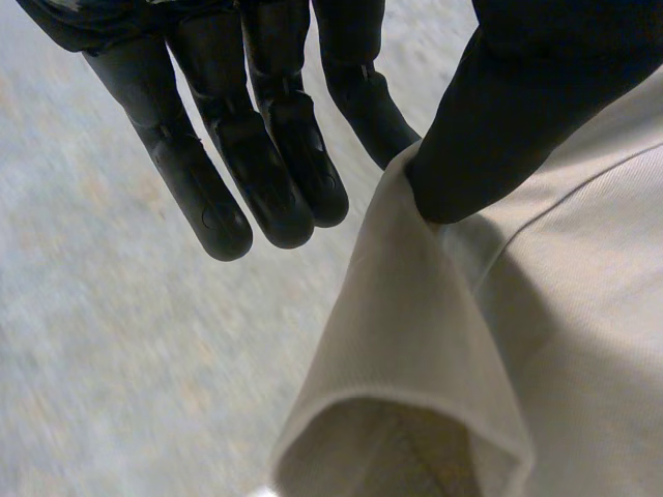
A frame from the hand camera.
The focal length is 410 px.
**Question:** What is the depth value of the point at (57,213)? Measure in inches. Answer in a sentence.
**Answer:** Measured from the camera, the point at (57,213) is 19.1 in away.

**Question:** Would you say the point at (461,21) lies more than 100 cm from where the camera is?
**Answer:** no

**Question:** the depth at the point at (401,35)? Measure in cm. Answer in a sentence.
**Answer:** The point at (401,35) appears at a camera distance of 59.3 cm.

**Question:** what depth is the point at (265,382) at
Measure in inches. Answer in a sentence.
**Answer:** Looking through the camera, the point at (265,382) is about 20.9 in away.

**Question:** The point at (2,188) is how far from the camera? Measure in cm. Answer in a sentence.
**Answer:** The camera is separated from the point at (2,188) by 47.4 cm.

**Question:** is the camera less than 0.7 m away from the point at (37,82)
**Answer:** yes

